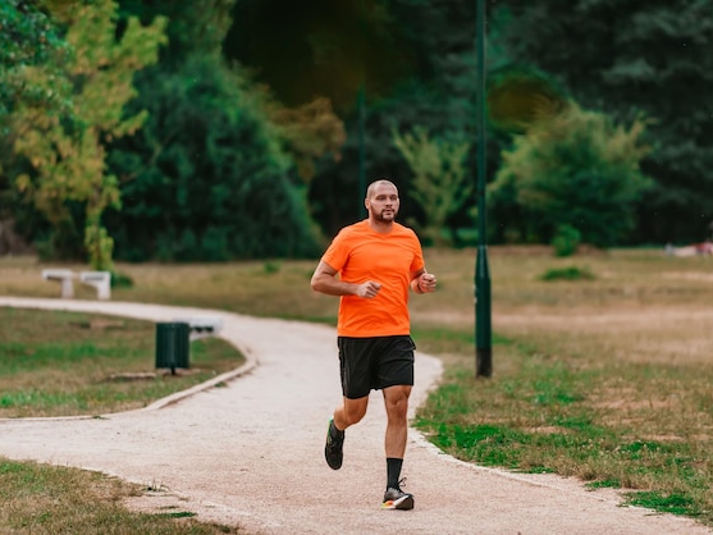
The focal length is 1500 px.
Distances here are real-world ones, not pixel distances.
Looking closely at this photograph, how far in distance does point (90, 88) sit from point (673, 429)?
29.4m

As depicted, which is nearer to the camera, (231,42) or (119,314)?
(231,42)

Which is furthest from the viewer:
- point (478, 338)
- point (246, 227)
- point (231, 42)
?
point (246, 227)

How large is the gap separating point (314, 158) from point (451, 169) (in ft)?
21.6

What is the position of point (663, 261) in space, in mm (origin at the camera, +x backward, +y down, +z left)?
(-60224, -232, -12382)

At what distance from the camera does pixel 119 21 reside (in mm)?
45241

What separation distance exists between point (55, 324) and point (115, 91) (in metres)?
12.6

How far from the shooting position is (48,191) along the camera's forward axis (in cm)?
4009

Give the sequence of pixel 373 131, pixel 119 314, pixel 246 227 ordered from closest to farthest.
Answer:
pixel 119 314, pixel 246 227, pixel 373 131

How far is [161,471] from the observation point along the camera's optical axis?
10776 mm

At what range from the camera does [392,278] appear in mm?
9350

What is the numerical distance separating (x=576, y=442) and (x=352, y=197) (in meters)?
63.6

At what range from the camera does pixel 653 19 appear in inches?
2698

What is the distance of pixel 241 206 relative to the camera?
2341 inches

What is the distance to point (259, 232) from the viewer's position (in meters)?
60.6

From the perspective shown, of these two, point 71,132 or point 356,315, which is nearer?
point 356,315

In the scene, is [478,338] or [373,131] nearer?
[478,338]

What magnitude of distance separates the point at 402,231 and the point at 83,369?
12.2 m

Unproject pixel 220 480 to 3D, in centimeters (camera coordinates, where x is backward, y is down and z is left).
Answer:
(-1037, 148, 94)

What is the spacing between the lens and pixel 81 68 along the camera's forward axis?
1549 inches

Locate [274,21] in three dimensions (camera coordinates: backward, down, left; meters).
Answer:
(-4.89, -0.81, 0.27)

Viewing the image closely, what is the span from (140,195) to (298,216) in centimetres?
704

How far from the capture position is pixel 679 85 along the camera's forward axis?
71.6m
